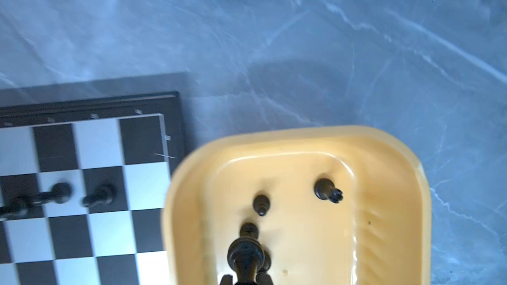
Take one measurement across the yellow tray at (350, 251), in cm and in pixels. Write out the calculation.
True size ~ 16.2 cm
Edge pixels: (164, 242), (430, 242)
Size in pixels = 430 - 164 = 266 px
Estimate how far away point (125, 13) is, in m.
0.179
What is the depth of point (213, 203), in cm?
19.1
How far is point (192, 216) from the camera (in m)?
0.168
